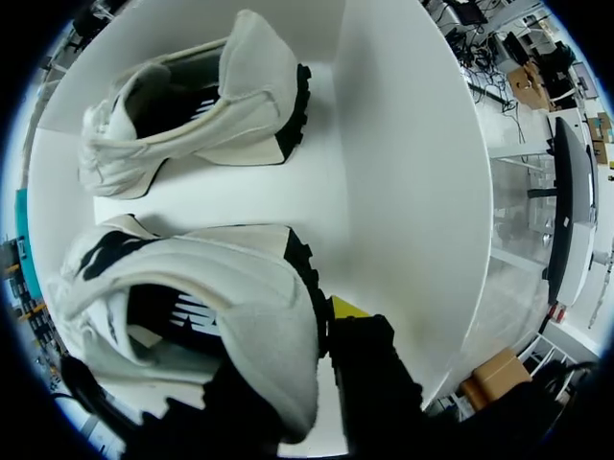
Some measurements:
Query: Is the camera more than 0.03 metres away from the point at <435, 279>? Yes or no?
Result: yes
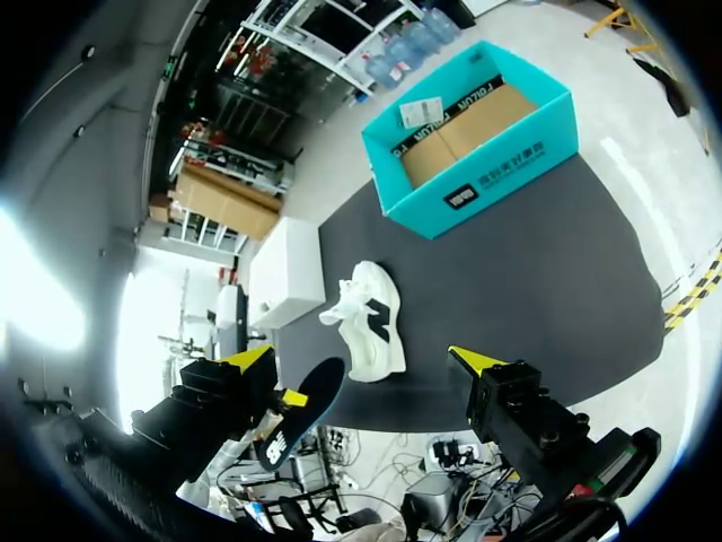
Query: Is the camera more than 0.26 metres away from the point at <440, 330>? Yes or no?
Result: yes
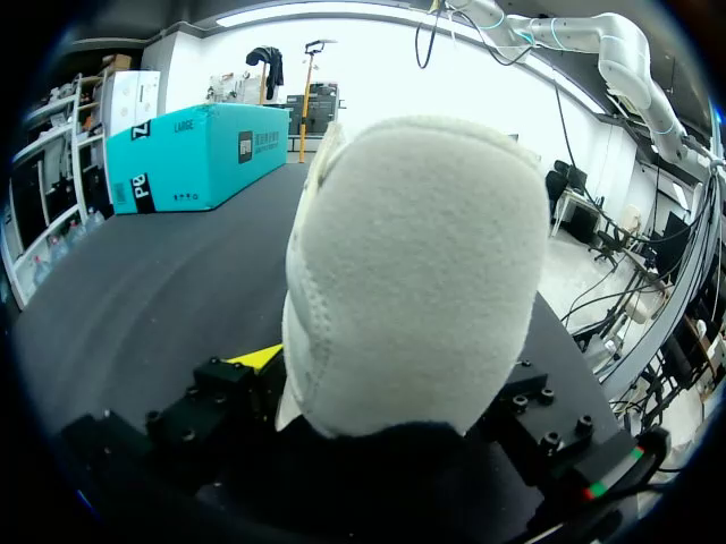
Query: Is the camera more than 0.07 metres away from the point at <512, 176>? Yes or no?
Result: no
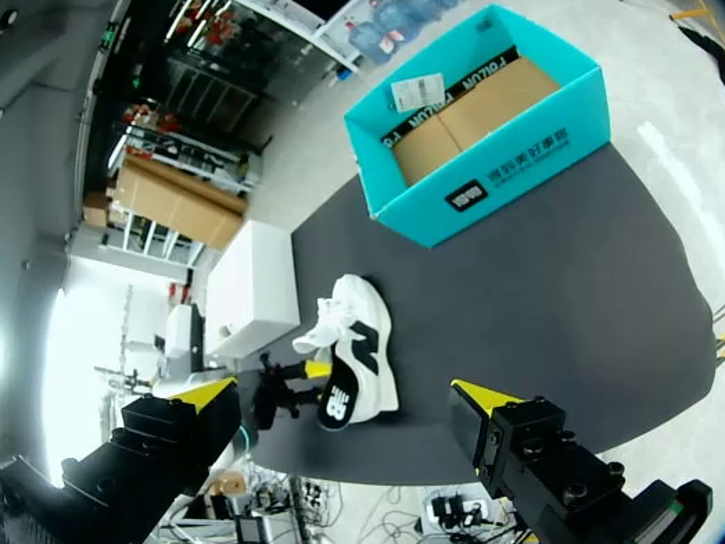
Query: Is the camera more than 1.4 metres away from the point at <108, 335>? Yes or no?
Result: yes
